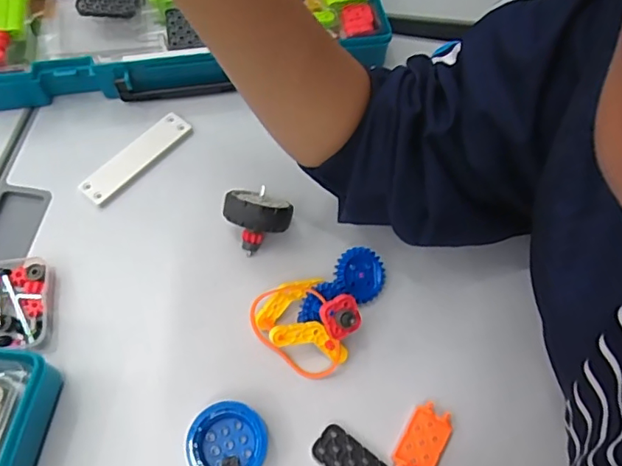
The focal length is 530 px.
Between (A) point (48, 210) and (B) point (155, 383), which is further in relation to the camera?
(A) point (48, 210)

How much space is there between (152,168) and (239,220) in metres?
0.107

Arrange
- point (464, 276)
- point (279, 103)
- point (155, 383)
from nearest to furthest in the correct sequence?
point (279, 103)
point (155, 383)
point (464, 276)

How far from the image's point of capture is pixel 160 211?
1.346ft

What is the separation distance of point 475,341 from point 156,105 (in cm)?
32.2

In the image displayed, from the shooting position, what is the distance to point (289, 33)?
272mm

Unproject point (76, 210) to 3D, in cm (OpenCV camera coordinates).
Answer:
(-18.1, -1.7, 40.4)

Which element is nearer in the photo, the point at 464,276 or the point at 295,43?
the point at 295,43

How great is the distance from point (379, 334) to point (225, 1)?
236mm

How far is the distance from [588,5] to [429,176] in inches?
4.59

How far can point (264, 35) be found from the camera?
26.7 centimetres

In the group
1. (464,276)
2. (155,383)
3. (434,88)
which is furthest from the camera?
(464,276)

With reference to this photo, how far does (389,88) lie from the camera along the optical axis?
317 mm

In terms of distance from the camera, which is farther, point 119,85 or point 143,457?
point 119,85

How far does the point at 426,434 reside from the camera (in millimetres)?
337

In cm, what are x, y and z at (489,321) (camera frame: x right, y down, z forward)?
(13.0, 6.4, 38.3)

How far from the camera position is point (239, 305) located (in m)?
0.377

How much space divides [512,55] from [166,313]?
0.906 ft

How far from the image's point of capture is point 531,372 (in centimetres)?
36.5

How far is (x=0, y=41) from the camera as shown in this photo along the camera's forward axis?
1.409 ft

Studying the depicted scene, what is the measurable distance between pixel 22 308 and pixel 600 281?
0.354 meters

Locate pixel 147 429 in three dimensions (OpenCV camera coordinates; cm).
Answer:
(-10.6, 12.7, 34.1)

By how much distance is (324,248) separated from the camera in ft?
1.309
